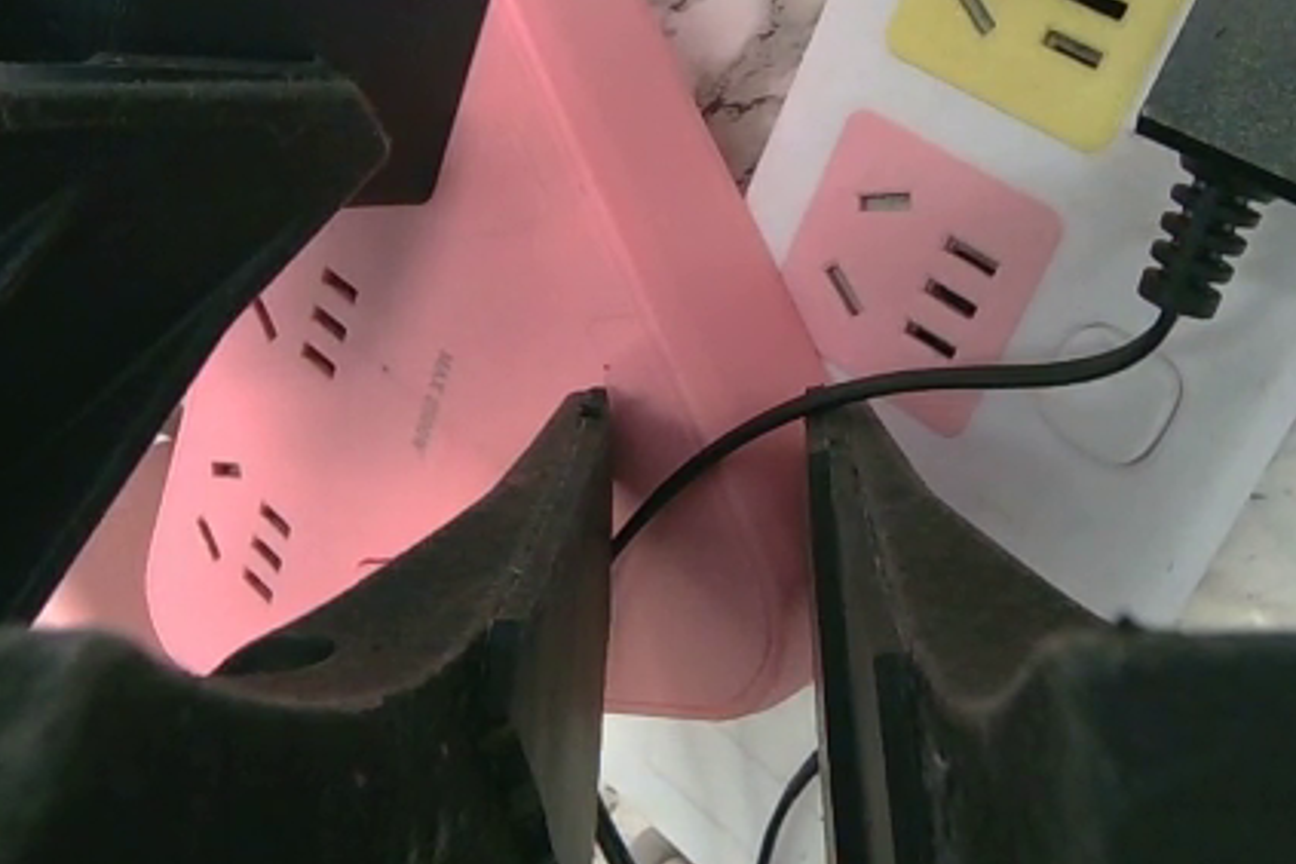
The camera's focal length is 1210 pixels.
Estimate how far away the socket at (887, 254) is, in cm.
16.4
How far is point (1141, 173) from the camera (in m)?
0.14
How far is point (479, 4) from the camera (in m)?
0.15
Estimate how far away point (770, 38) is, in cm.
19.7
